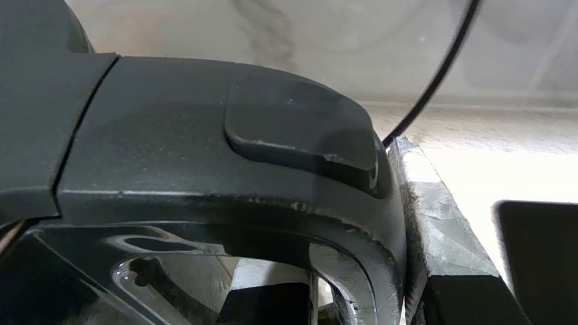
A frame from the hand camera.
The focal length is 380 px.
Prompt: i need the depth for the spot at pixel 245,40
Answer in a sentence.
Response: I'd estimate 0.298 m.

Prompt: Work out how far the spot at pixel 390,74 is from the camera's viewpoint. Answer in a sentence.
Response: The depth is 0.304 m.

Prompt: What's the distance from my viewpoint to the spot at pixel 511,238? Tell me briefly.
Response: 0.285 m, roughly.

